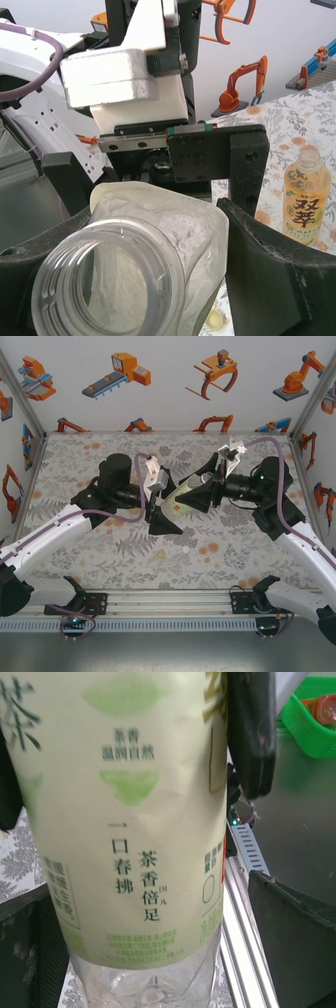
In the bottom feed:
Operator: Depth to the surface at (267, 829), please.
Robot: about 57 centimetres
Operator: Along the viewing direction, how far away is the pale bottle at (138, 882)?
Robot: about 7 centimetres
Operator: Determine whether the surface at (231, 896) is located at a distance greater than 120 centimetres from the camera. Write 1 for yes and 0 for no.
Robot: 0
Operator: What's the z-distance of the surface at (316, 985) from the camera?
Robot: about 8 centimetres
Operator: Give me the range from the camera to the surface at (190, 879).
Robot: about 7 centimetres
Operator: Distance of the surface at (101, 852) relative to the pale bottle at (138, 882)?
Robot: about 1 centimetre
